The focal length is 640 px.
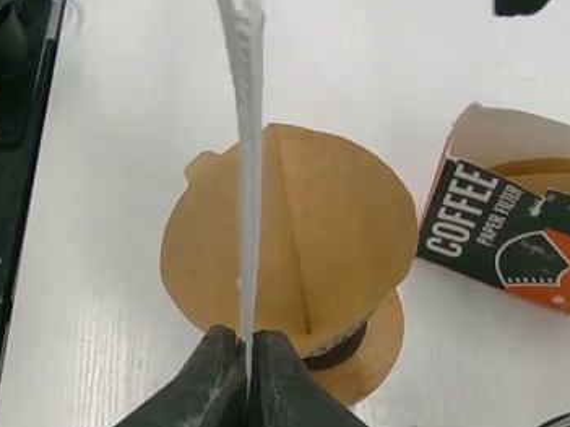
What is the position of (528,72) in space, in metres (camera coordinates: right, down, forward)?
(0.234, -0.135, 0.634)

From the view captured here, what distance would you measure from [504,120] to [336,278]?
201 mm

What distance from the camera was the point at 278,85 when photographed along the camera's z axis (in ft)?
2.023

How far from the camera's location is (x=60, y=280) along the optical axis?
0.500 meters

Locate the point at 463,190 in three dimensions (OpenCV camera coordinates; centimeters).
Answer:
(11.9, -1.4, 43.3)

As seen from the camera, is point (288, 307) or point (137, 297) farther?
point (137, 297)

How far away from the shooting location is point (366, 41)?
651 millimetres

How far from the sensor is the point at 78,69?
0.622 metres

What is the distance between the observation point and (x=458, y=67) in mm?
635

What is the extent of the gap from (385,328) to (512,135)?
189 millimetres

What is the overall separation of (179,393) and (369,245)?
0.193 meters

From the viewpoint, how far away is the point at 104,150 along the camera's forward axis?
571 millimetres

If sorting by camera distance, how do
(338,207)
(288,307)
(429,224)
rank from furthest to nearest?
1. (429,224)
2. (288,307)
3. (338,207)

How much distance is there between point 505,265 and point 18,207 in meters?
0.397

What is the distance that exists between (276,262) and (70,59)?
0.415 meters

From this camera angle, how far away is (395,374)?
0.468 meters

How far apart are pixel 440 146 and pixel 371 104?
76 millimetres

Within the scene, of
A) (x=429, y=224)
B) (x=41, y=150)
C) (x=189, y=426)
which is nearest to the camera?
(x=189, y=426)

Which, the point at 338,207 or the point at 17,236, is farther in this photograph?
the point at 17,236

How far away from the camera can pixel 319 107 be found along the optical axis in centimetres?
60.3

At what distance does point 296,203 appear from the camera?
31.0 cm

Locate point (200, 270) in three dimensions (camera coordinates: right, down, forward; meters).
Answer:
(-0.037, 0.025, 0.273)

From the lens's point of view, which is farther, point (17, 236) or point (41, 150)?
point (41, 150)
